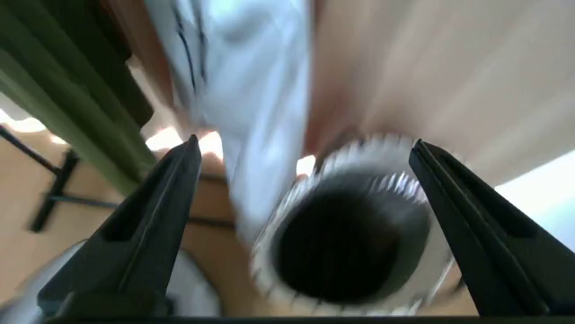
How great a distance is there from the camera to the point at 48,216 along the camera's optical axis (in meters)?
0.947

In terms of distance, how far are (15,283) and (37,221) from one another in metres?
0.184

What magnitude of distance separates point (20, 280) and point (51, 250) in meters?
0.108

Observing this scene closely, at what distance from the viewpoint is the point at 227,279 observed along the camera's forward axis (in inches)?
36.40

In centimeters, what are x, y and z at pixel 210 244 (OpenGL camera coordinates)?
(-24.2, -27.0, -95.8)

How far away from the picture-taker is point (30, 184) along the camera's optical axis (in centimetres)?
97.5

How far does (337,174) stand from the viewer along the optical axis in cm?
73.7

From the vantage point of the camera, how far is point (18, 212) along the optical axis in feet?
3.093

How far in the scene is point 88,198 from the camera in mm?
979

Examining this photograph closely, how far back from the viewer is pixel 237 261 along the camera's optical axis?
0.945 metres

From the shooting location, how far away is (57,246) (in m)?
0.922

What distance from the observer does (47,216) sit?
3.100 ft

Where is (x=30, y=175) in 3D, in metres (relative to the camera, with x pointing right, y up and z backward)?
(-0.858, -0.049, -0.984)

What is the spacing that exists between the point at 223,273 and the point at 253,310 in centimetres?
14.6

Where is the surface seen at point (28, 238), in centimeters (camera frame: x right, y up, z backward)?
(-81.2, -24.5, -92.1)
